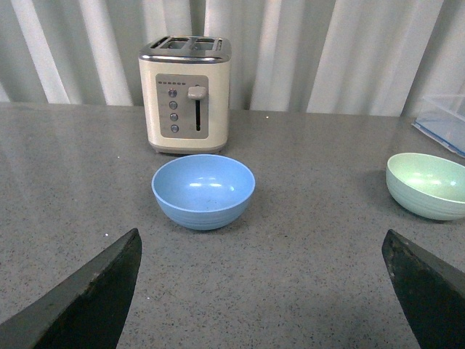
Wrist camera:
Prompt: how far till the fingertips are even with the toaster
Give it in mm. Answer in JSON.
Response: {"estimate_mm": 395}

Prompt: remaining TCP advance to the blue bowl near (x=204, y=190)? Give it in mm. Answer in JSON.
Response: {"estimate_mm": 296}

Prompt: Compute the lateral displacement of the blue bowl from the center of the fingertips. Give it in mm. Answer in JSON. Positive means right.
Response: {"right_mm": -51}

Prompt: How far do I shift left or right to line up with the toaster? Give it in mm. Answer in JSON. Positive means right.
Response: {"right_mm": -84}

